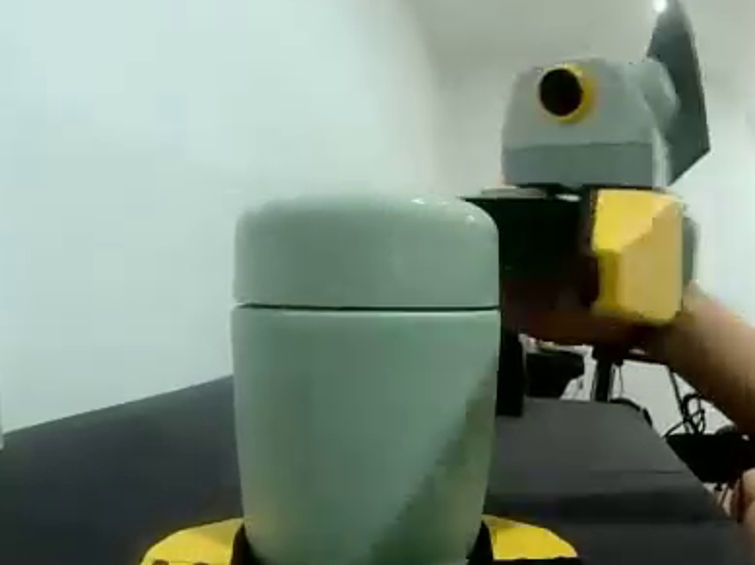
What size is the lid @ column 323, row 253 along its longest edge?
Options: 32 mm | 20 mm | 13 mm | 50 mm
50 mm
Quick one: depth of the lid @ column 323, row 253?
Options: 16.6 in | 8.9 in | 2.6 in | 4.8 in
2.6 in
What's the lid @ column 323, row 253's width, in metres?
0.019 m
